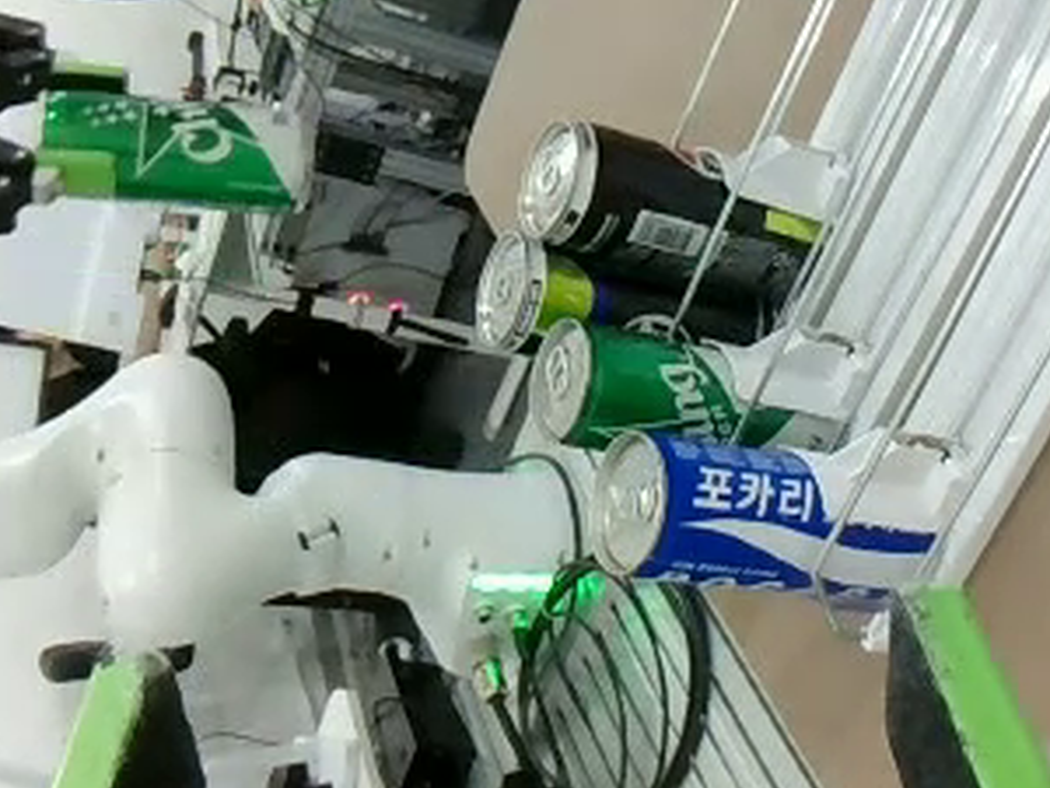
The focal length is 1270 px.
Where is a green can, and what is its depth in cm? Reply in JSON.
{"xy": [607, 383], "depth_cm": 49.6}
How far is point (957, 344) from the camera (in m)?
0.51
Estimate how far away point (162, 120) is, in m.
0.57
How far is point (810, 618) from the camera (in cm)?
56.8
